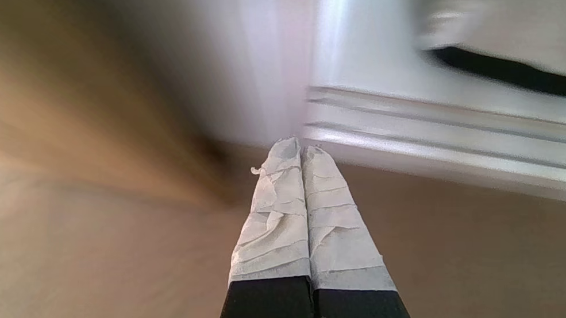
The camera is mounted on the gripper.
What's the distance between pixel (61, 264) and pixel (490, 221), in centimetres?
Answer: 74.3
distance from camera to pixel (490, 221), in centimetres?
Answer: 63.3
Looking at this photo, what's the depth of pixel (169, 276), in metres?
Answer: 0.627
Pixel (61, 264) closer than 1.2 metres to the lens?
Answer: Yes.
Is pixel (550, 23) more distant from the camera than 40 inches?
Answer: No.
